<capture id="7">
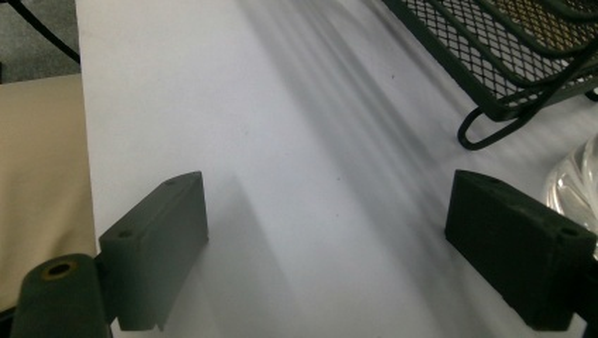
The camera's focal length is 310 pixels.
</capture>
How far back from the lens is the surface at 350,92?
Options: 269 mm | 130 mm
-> 130 mm
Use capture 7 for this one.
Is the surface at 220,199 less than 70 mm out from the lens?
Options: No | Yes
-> No
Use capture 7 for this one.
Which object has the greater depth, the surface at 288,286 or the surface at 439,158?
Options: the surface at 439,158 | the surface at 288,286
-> the surface at 439,158
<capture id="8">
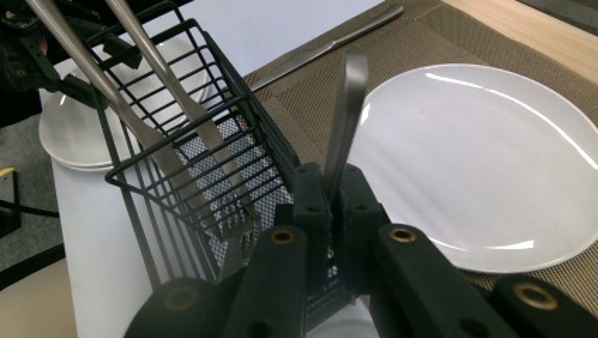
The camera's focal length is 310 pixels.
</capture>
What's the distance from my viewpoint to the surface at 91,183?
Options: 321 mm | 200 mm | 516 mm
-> 321 mm
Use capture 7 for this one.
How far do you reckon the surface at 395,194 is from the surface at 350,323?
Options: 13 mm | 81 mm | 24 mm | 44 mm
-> 44 mm
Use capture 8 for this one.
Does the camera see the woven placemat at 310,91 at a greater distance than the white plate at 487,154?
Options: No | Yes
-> Yes
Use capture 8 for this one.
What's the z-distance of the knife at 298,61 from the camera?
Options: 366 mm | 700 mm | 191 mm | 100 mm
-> 366 mm
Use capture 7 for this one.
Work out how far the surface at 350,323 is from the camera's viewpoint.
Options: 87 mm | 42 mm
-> 87 mm
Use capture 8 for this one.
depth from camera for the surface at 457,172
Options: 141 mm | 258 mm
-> 258 mm
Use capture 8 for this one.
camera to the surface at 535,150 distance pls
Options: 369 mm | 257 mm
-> 257 mm
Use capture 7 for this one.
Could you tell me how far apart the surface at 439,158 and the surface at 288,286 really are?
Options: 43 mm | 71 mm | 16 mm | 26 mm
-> 71 mm
